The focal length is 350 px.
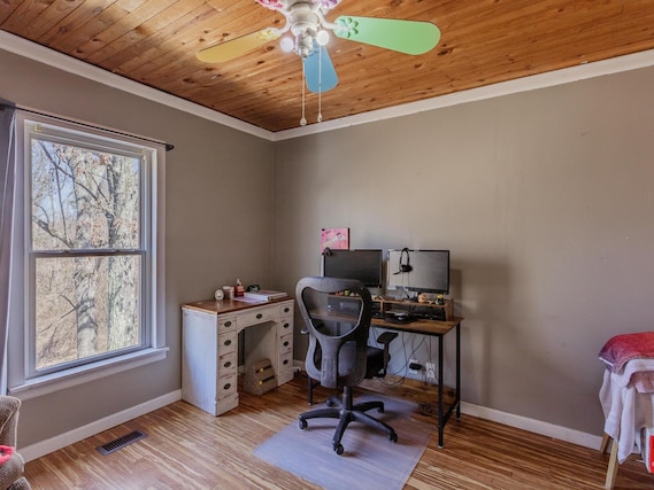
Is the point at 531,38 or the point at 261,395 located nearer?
the point at 531,38

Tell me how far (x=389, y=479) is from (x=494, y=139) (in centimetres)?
237

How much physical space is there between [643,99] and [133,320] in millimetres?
3765

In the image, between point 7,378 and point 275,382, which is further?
point 275,382

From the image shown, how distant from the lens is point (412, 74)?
8.07 feet

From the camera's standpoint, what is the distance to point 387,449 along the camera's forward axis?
89.9 inches

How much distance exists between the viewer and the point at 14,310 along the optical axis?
2.01 meters

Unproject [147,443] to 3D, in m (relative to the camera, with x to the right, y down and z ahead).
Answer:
(-1.18, 1.31, 2.29)

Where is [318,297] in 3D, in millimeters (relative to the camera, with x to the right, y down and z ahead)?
(-87, 533, 3567)

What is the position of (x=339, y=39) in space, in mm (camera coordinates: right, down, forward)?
(68, -1166, 2009)

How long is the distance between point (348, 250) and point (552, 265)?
1.49m

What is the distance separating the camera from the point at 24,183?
6.71 ft

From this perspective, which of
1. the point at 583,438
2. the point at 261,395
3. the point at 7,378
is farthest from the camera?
the point at 261,395

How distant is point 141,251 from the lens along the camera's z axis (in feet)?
8.94

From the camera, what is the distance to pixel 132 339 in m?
2.70

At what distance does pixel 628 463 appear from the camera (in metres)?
2.21

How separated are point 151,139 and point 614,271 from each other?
10.9ft

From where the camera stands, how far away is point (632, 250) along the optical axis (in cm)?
225

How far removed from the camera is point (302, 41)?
4.57 ft

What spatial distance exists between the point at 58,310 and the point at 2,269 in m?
0.48

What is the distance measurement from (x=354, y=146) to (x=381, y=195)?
1.79 ft

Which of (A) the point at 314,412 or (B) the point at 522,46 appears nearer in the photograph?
(B) the point at 522,46

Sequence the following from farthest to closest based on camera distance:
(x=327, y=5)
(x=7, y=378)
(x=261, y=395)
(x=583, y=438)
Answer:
(x=261, y=395) > (x=583, y=438) > (x=7, y=378) > (x=327, y=5)
